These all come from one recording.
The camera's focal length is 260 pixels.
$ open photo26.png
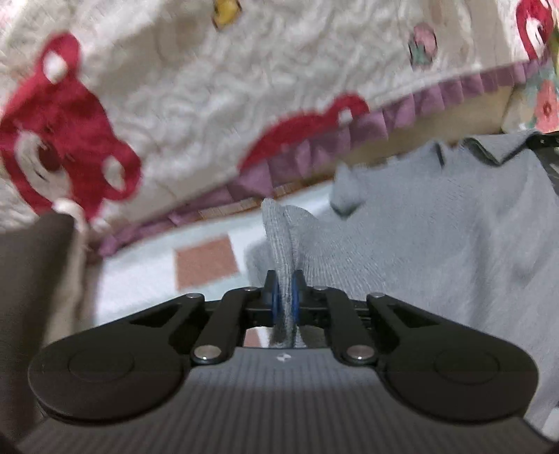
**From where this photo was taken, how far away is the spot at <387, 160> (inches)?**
14.9

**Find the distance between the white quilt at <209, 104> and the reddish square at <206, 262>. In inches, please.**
6.8

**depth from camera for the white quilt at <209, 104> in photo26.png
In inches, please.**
10.5

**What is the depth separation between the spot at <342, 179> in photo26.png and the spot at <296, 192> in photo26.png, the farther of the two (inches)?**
2.6

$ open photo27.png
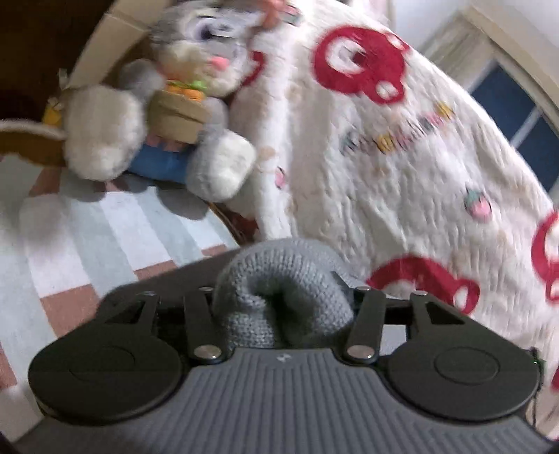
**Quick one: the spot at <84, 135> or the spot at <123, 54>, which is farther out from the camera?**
spot at <123, 54>

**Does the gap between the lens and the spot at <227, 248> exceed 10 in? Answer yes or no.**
Yes

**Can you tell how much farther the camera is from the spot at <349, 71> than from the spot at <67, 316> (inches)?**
11.0

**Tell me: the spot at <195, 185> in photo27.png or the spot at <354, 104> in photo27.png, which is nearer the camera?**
spot at <195, 185> in photo27.png

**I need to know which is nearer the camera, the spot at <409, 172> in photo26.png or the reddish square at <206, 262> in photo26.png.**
reddish square at <206, 262> in photo26.png

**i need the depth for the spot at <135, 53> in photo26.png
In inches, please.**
8.0

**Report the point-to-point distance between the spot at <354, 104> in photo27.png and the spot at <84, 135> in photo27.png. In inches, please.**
17.2

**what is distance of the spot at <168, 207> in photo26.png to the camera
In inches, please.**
12.5

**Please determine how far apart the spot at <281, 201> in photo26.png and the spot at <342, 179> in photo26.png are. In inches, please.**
3.5

